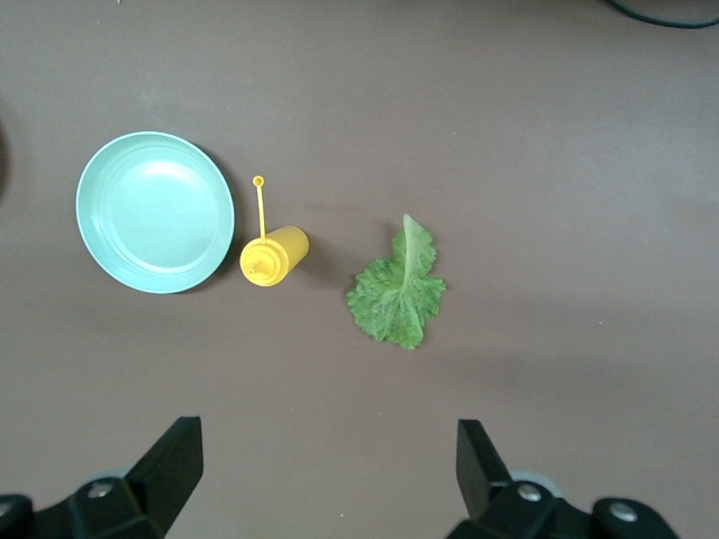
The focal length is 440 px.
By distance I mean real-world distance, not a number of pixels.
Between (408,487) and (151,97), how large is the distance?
0.625 meters

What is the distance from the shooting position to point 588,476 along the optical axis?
1.985 feet

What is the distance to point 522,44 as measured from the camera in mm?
506

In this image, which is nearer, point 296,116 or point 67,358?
point 296,116

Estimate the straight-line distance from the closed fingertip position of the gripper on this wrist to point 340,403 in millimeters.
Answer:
453

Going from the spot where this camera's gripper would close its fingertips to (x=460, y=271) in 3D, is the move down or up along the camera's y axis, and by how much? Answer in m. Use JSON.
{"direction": "up", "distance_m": 0.060}

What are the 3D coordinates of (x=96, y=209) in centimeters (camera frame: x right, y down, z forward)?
(-33.7, -7.8, 54.5)

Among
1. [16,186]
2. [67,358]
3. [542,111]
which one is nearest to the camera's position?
[542,111]

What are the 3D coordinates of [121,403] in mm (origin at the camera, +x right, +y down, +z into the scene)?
(-341, 188, 612)

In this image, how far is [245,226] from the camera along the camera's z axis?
55.8 centimetres

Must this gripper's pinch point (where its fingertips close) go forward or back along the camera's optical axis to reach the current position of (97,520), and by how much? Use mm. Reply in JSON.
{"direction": "back", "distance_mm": 68}

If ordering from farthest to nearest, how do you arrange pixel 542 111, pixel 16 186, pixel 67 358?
pixel 67 358, pixel 16 186, pixel 542 111

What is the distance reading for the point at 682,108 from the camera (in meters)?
0.512

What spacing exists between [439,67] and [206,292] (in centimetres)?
40.8

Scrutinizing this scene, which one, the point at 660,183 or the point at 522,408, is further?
the point at 522,408

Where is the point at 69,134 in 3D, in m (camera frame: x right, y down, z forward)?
(-0.371, -0.174, 0.544)

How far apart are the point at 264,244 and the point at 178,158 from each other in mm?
212

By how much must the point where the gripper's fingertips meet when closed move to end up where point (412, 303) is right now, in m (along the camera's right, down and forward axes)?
(0.075, -0.019, 0.390)

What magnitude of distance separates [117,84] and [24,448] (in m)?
0.536

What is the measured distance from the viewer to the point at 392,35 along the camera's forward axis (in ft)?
1.669

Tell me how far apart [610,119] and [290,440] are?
0.589 m

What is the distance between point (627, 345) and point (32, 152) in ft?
2.659

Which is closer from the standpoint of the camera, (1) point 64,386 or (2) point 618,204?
(2) point 618,204

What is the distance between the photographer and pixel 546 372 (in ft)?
1.898

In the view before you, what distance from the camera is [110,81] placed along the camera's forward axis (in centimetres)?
53.1

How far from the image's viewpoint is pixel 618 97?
512mm

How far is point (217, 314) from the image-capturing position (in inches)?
22.91
